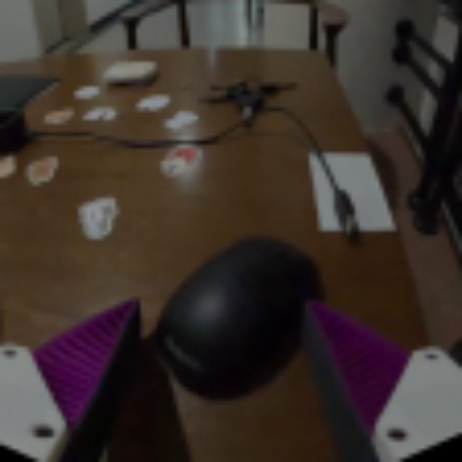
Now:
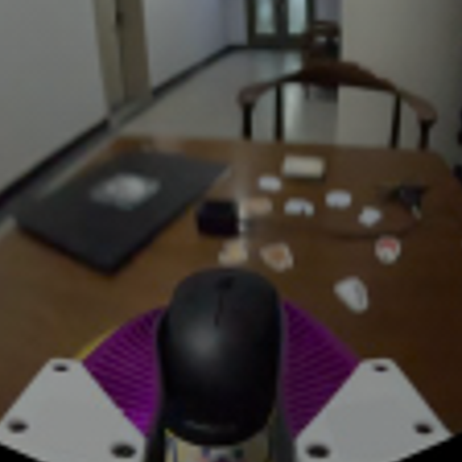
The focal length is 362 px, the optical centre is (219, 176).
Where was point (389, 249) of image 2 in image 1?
[183, 159]
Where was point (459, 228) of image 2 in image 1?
[307, 137]
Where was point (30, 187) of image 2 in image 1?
out of view
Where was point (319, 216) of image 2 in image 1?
[119, 123]
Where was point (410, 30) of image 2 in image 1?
out of view
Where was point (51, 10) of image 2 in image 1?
out of view
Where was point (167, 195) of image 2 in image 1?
out of view
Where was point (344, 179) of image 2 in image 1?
[175, 83]
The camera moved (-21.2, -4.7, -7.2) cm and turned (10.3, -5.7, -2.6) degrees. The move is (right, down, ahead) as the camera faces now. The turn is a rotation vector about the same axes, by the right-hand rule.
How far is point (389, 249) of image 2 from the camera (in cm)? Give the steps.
In image 1: (183, 159)
Lens distortion: too large to triangulate
Estimated depth ≈ 40.8 cm
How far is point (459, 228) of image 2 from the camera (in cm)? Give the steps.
In image 1: (307, 137)
Lens distortion: too large to triangulate
Estimated depth ≈ 42.7 cm
